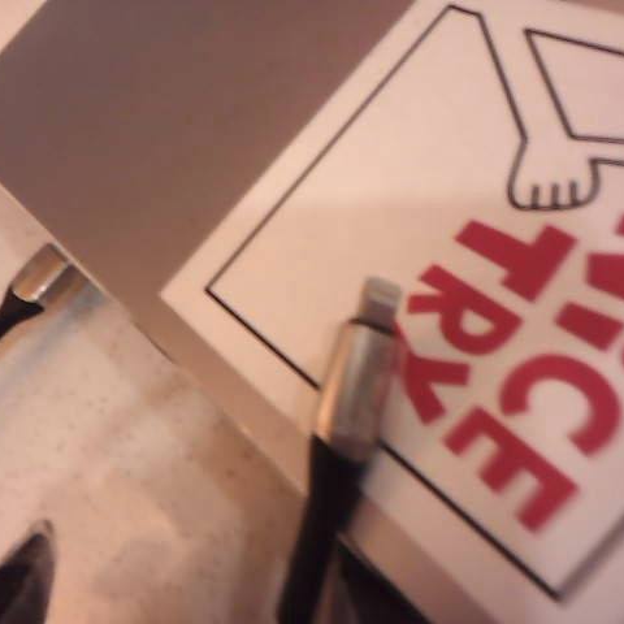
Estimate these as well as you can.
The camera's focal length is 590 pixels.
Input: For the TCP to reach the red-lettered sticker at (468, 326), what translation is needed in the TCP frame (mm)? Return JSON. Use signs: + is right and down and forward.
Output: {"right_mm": 46, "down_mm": -30, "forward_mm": 20}
